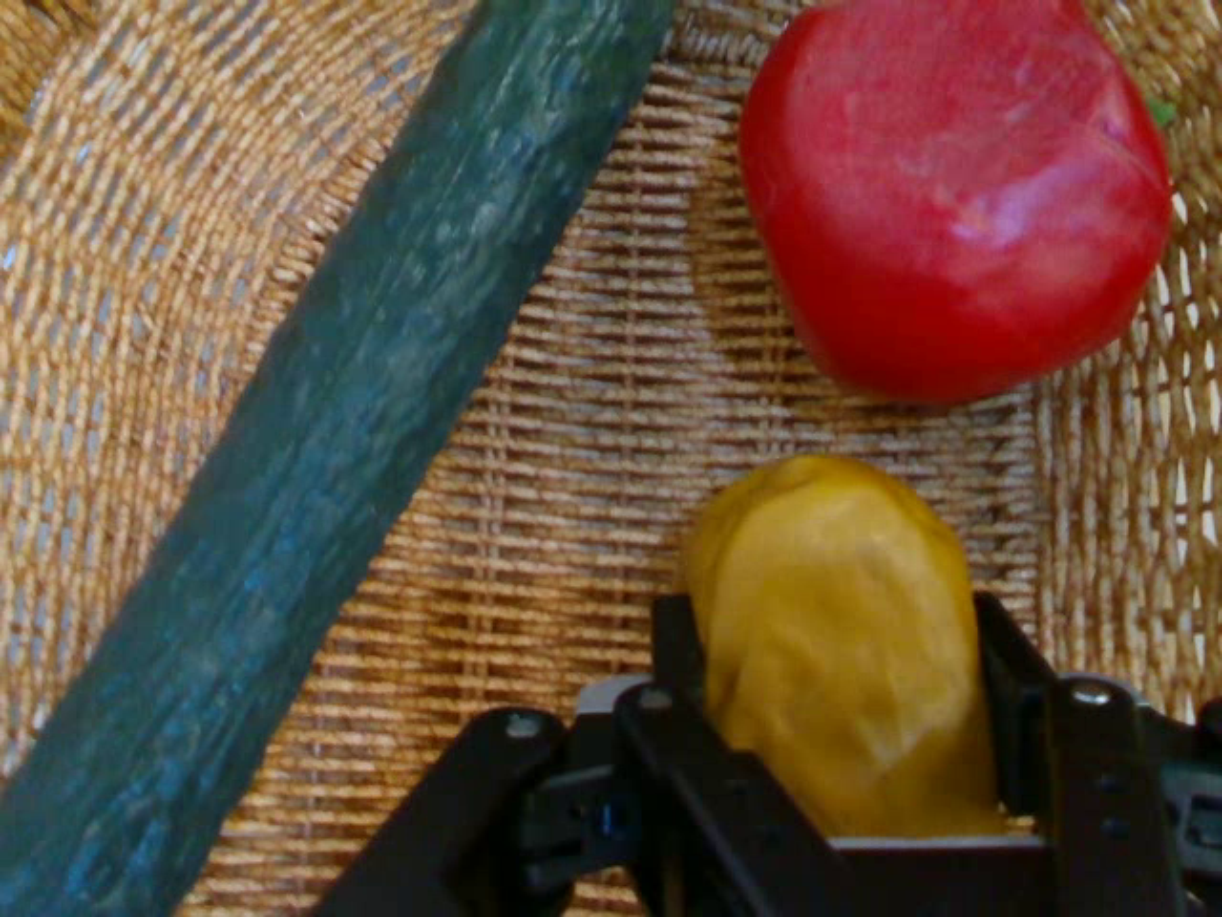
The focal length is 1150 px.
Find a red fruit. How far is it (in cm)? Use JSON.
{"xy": [957, 191], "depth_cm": 18.5}
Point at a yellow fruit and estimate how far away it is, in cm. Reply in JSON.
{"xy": [842, 652], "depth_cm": 16.3}
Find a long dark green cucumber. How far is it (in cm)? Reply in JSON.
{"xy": [344, 495], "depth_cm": 21.0}
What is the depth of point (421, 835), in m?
0.113
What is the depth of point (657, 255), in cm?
25.7
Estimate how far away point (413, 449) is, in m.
0.218
